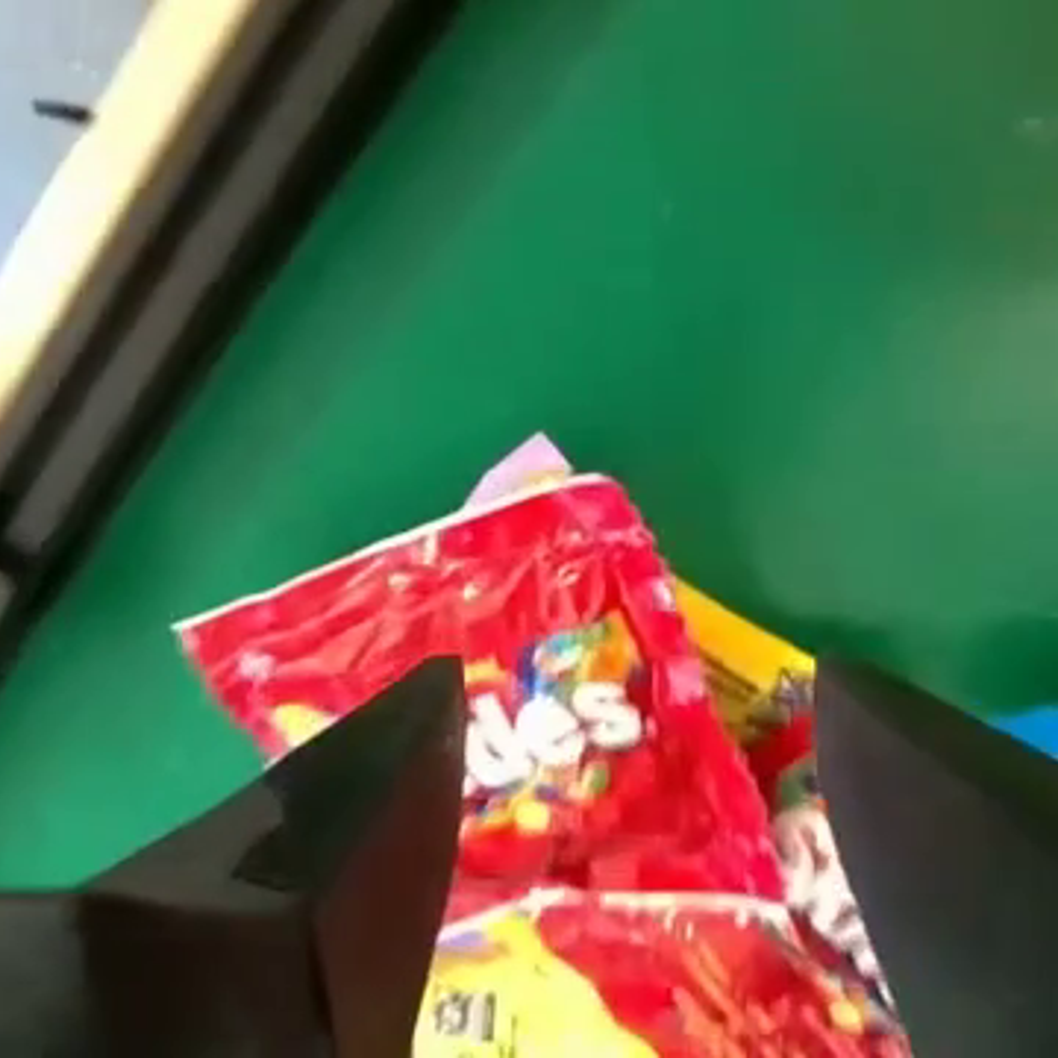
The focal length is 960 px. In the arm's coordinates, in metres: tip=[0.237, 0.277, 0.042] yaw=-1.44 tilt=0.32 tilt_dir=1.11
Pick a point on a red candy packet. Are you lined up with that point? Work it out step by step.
Red candy packet: at (621, 950)
Where the gripper would land: (685, 644)
Gap right in the picture ≈ -0.012 m
Gap up in the picture ≈ -0.057 m
Picture right, in the arm's axes = (cos(yaw), sin(yaw)) = (cos(-1.44), sin(-1.44)) = (0.130, -0.991)
Picture up, in the arm's axes = (-sin(yaw), cos(yaw)) = (0.991, 0.130)
Move = gap right × picture right + gap up × picture up = -0.012 × (0.130, -0.991) + (-0.057) × (0.991, 0.130) = (-0.058, 0.004) m
Target = tip + move = (0.237, 0.277) + (-0.058, 0.004) = (0.179, 0.281) m
Length of the move = √((-0.058)² + 0.004²) = 0.058 m
Lined up (within 0.02 m)? 0.058 ≥ 0.02, so no
